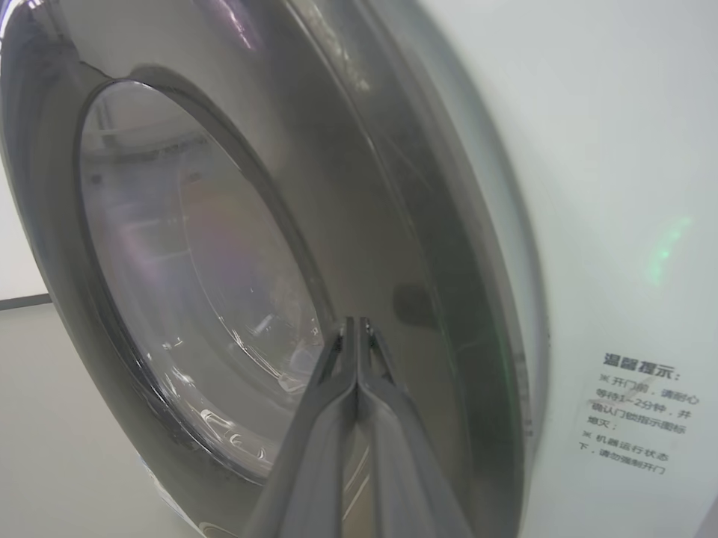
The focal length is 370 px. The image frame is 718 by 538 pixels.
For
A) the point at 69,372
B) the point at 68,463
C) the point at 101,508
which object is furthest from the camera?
the point at 69,372

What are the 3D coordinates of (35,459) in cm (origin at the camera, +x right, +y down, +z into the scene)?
(-67.0, 39.5, 69.8)

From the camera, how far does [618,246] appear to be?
10.1cm

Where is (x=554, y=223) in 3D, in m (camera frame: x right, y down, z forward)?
(0.055, -0.013, 0.104)

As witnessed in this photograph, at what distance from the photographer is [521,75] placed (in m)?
0.098

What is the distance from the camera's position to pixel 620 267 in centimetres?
10.2

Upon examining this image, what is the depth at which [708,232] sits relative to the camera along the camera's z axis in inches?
3.52

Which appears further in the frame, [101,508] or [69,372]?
[69,372]

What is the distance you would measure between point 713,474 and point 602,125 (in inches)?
4.24

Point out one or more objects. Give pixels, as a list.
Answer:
- washing machine door [353,225]

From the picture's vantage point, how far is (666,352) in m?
0.103

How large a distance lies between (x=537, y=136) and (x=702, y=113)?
3.5 centimetres

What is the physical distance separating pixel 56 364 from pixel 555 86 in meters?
1.364

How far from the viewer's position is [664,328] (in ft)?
0.333

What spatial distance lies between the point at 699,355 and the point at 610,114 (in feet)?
0.226

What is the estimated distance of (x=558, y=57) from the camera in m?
0.093

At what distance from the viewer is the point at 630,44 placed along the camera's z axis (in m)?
0.085

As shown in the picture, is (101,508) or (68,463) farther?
(68,463)
